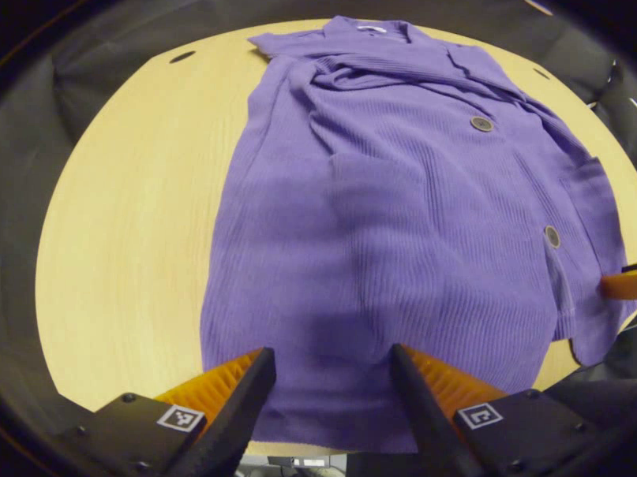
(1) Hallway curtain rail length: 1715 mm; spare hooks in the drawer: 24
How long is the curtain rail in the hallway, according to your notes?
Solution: 1715 mm
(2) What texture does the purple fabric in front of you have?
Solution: It has a ribbed texture with fine lines running along it.
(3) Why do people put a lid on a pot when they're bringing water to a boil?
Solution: A lid traps heat and steam, so the water boils sooner.
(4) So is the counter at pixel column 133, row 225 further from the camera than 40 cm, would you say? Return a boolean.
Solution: False
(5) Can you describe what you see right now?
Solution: I see a purple, buttoned garment laid out on a round, light wooden table, with my black and orange gripper fingers in the foreground.
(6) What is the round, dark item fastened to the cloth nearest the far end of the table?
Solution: It is a button.
